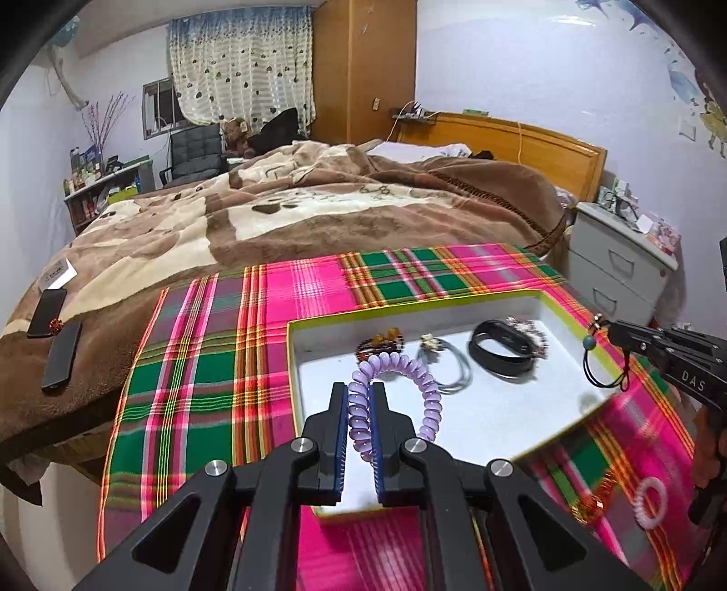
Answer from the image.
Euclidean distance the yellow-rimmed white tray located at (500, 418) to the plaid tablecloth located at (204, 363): 25.1cm.
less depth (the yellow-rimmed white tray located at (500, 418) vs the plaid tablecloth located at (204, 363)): The yellow-rimmed white tray.
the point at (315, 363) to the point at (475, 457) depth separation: 6.7cm.
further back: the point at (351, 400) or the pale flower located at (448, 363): The pale flower located at (448, 363).
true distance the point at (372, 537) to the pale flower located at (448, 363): 15.1cm.
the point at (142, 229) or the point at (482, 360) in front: The point at (482, 360).
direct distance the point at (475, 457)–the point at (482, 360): 8.9cm.
